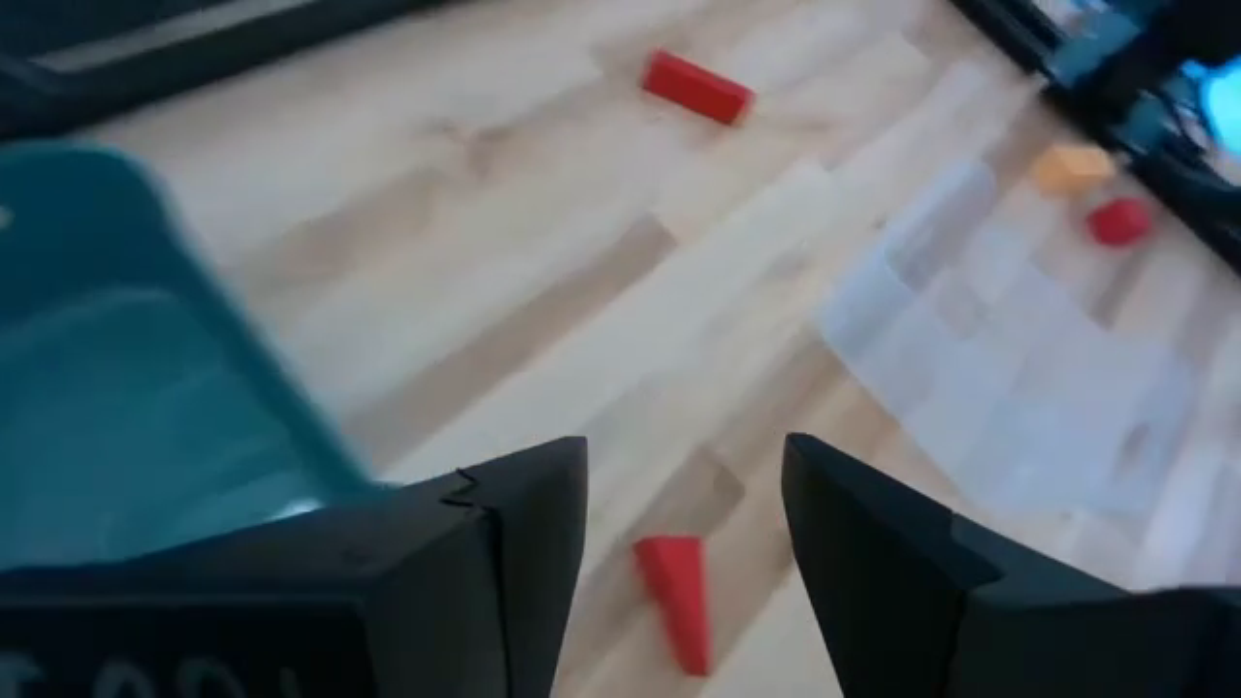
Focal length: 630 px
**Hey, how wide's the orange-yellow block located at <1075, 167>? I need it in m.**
0.041 m

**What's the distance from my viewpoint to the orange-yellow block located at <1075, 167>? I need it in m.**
0.530 m

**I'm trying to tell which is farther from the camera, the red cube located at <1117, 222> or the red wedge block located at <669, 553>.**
The red cube

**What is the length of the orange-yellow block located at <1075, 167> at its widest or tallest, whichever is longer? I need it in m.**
0.070 m

